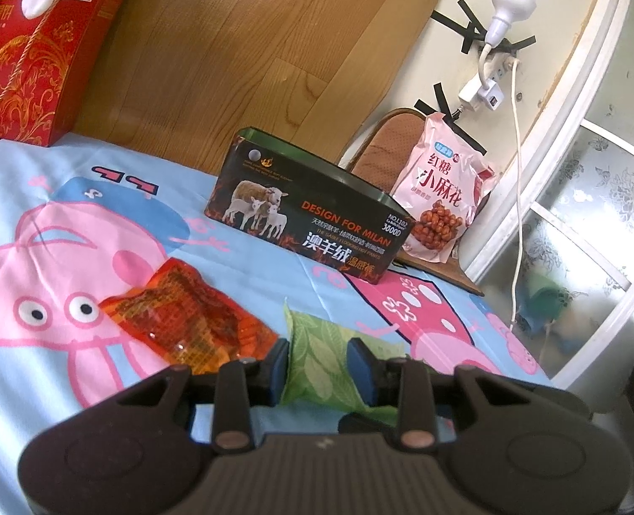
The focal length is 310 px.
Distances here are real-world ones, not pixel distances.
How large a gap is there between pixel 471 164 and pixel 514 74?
0.615ft

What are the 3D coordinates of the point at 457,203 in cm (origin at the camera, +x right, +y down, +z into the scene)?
(23.5, -9.2, 48.4)

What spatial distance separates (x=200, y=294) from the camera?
174mm

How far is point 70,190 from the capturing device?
19.3 centimetres

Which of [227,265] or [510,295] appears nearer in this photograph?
[227,265]

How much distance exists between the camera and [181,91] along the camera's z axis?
351 mm

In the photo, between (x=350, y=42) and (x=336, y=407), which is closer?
(x=336, y=407)

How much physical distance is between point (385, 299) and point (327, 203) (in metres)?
0.12

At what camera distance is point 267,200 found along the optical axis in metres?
0.28

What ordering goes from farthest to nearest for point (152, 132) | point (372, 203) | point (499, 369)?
1. point (152, 132)
2. point (499, 369)
3. point (372, 203)

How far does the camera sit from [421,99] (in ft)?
1.56

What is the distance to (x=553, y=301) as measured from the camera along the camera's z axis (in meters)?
0.53

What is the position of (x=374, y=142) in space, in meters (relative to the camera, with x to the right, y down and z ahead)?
(0.093, -0.190, 0.485)

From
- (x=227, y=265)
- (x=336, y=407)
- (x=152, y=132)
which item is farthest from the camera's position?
(x=152, y=132)

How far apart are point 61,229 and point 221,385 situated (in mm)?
175

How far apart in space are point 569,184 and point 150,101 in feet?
2.72

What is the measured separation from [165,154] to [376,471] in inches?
17.54

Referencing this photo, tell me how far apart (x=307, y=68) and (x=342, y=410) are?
415 mm

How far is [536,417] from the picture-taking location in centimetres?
5.3

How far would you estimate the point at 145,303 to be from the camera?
14.5cm

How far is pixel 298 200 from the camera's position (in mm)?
284

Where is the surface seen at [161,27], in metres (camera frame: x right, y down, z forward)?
(-0.200, -0.299, 0.284)

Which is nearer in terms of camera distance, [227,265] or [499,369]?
[227,265]
